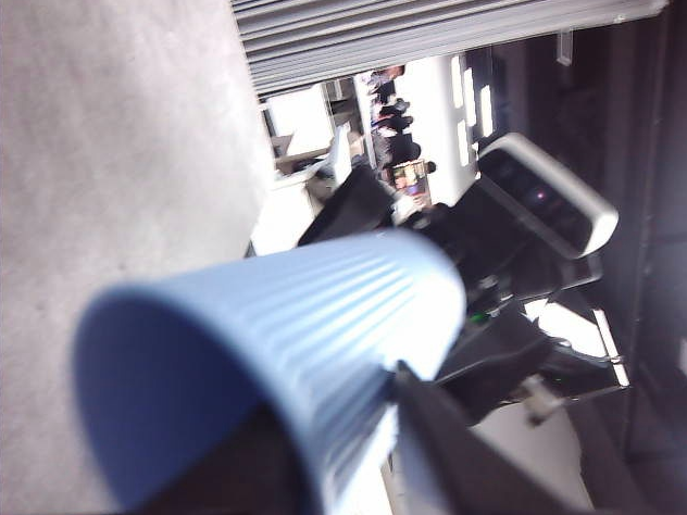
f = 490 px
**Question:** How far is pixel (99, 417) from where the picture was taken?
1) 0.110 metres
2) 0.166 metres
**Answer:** 1

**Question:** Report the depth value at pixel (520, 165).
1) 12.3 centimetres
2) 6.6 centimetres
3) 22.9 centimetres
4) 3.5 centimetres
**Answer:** 3

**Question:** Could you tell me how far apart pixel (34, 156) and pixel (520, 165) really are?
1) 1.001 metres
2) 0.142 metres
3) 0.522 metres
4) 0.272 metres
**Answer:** 4

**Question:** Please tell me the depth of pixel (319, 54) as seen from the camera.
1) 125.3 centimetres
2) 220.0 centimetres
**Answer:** 1

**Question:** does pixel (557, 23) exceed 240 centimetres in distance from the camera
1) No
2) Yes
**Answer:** 1

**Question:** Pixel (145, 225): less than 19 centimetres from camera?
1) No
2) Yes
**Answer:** 1

